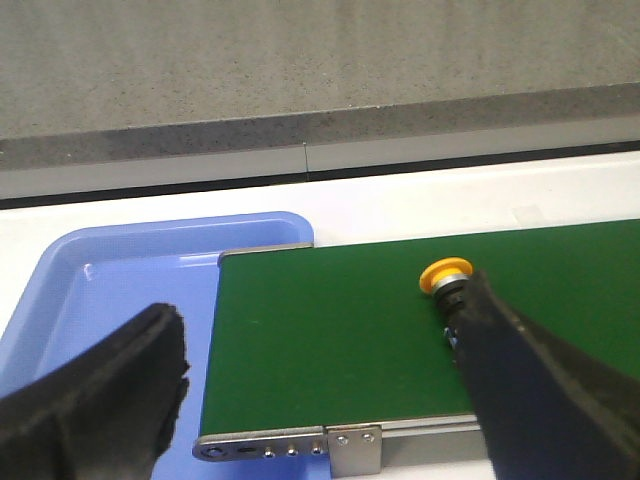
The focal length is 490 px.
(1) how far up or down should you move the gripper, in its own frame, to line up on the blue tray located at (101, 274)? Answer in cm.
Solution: In the gripper's frame, the vertical correction needed to align with the blue tray located at (101, 274) is 14.7 centimeters down.
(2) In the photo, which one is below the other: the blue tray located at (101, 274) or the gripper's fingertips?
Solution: The gripper's fingertips appear below the blue tray located at (101, 274) in the photo.
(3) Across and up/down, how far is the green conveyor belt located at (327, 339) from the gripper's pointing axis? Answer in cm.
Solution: It's 0.8 centimeters right and 12.3 centimeters down in the gripper's frame.
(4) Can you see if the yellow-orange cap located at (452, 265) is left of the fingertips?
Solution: No.
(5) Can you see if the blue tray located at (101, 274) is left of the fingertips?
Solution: Yes.
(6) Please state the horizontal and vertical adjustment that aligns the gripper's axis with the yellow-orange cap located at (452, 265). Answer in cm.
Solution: To center the yellow-orange cap located at (452, 265) on the tool axis, the gripper moves 9.6 centimeters right and 7.9 centimeters down.
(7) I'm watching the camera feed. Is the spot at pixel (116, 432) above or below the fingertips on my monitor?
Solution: In the picture, the spot at pixel (116, 432) is below the fingertips.
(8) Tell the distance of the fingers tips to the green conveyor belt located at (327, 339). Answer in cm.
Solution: Close to 22.7 centimeters.
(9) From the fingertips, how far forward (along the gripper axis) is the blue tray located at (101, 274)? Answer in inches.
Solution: 13.4 inches in the pointing direction.
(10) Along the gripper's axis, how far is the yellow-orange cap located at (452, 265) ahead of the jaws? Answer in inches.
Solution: Approximately 8.4 inches.
